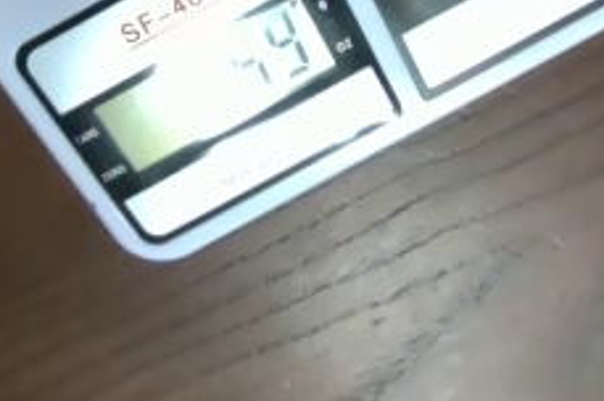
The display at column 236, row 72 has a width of 21 millimetres.
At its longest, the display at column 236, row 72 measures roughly 51 millimetres.
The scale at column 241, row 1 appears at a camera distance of 183 millimetres.
